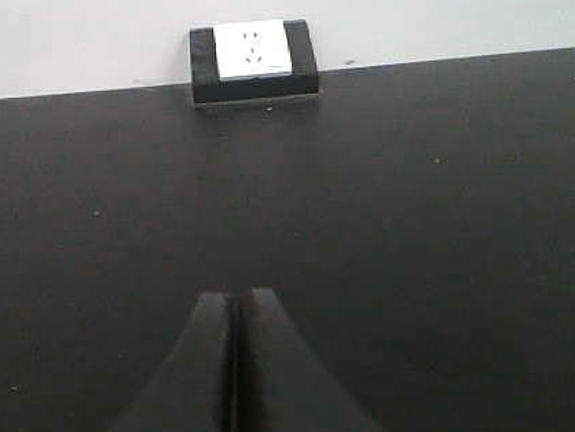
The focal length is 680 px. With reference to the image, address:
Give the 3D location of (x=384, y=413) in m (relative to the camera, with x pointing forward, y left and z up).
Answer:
(0.343, -0.047, -0.095)

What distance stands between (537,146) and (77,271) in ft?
1.343

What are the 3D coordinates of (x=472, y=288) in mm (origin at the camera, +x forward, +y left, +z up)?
(432, -113, -44)

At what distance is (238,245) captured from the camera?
1.594ft

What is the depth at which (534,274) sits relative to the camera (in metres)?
0.444

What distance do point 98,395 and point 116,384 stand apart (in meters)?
0.011

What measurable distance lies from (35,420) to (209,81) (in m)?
0.484

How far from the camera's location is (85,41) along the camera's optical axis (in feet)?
2.610

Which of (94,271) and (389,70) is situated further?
(389,70)

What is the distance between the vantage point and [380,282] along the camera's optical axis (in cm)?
44.0

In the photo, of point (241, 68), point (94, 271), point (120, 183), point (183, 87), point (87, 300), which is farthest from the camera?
point (183, 87)

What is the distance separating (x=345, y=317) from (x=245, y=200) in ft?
0.557

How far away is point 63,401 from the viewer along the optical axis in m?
0.353

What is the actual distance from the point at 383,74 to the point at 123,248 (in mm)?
456

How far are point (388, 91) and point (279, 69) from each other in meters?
0.126

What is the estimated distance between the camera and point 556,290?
0.428 metres

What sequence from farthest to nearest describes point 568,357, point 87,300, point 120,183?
point 120,183 → point 87,300 → point 568,357

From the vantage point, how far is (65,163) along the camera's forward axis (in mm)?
627

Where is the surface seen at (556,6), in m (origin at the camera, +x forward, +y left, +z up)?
(0.865, -0.336, 0.264)

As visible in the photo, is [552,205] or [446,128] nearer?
[552,205]

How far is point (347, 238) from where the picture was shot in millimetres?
489

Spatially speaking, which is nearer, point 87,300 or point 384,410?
point 384,410

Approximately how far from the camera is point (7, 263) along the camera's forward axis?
47.3cm
